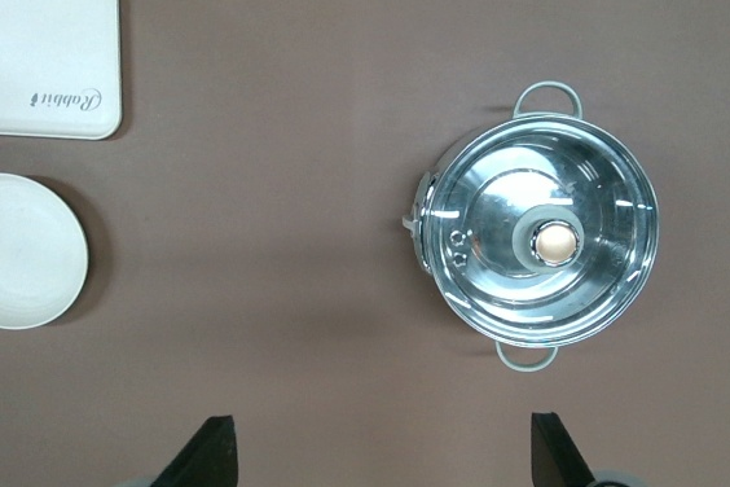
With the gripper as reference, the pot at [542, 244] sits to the right.
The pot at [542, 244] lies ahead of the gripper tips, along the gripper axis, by 30.3 centimetres.
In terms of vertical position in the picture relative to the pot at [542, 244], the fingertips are further down.
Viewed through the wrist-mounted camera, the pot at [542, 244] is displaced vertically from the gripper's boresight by 2.1 centimetres up.
